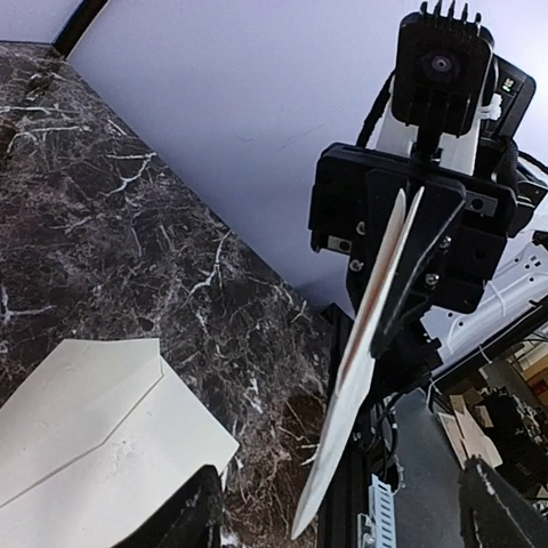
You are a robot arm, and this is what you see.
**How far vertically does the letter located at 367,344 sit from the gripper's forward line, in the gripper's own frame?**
up: 0.5 inches

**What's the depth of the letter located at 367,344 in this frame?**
5.2 inches

